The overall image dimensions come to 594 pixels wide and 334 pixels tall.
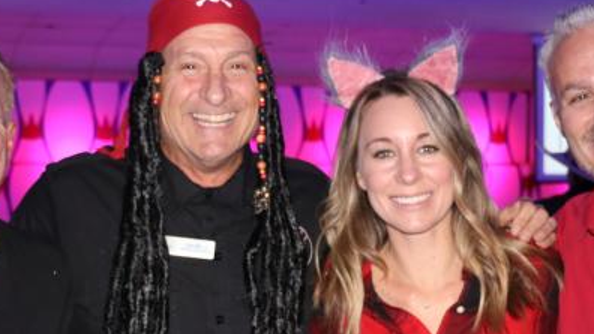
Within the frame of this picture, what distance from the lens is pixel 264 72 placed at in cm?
238

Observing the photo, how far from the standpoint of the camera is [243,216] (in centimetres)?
229

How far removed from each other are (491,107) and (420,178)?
39.2 feet

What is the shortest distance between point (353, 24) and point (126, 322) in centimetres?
898

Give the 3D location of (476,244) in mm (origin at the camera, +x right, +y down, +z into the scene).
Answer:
(351, 153, 2215)

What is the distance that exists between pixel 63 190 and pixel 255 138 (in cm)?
41

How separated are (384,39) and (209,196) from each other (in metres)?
9.71

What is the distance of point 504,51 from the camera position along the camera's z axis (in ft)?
41.8

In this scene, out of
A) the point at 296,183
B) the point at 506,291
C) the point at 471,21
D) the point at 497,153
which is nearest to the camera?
the point at 506,291

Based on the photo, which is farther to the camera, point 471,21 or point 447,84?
point 471,21

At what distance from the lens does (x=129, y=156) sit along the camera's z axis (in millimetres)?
2285

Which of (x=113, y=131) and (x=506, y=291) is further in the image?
(x=113, y=131)

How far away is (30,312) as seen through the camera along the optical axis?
1870 mm

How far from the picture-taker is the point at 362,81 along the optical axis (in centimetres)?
247

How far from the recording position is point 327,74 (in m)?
2.54

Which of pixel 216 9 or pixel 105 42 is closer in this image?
pixel 216 9

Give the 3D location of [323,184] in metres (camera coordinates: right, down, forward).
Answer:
(0.06, 0.04, 2.58)

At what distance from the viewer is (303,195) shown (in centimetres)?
249

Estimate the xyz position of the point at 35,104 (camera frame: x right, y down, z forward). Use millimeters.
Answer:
(-2736, -657, 11886)

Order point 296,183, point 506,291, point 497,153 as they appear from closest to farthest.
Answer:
point 506,291, point 296,183, point 497,153

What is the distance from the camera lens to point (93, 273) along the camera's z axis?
220 cm

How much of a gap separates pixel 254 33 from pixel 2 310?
2.82 ft

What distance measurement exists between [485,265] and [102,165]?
0.81 m
